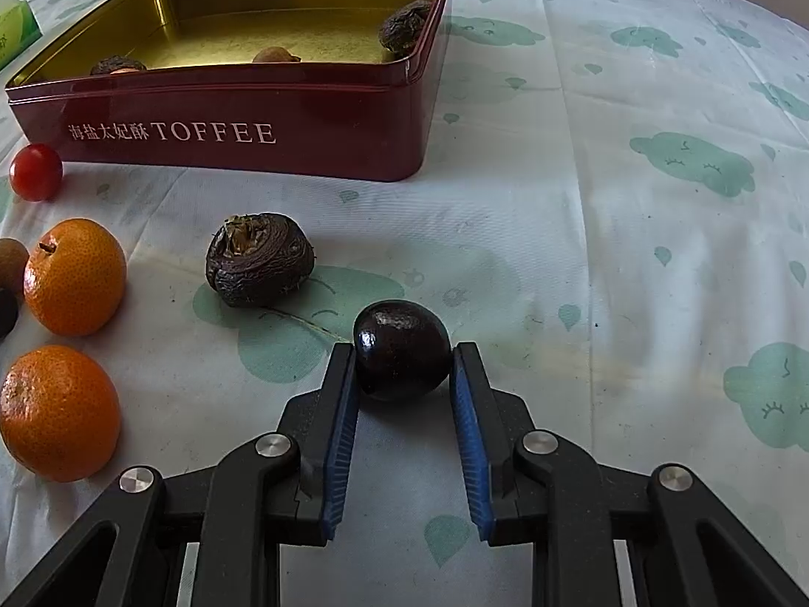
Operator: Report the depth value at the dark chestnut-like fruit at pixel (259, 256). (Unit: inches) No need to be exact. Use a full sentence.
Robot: The estimated depth of the dark chestnut-like fruit at pixel (259, 256) from the camera is 5 in.
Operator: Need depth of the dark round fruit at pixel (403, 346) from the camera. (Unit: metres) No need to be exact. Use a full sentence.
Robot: In this image, the depth of the dark round fruit at pixel (403, 346) is roughly 0.11 m.
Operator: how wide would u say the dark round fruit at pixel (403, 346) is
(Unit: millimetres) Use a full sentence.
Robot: The width of the dark round fruit at pixel (403, 346) is 24 mm.
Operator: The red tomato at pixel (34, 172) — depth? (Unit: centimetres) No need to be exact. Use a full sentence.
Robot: The z-distance from the camera to the red tomato at pixel (34, 172) is 17 cm.
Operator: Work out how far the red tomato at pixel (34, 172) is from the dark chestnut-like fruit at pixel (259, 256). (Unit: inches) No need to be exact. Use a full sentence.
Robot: The segment joining the red tomato at pixel (34, 172) and the dark chestnut-like fruit at pixel (259, 256) has a length of 6 in.
